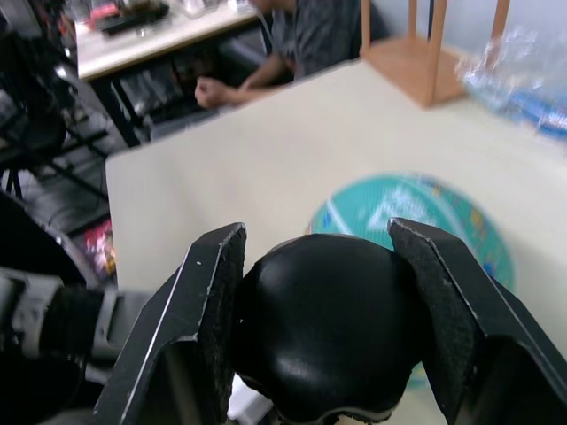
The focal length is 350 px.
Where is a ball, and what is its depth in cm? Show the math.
Pixel: (361, 208)
Edge pixels: (333, 195), (505, 243)
Size in the image = sqrt((505 - 333)^2 + (243 - 195)^2) = 179 px
Actual size: about 13.8 cm
Distance = focal length * actual size / size in the image = 350 * 13.8 / 179 = 27.0 cm
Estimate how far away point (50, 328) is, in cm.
29.9
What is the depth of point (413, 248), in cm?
8.3
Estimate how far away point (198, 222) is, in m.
0.558
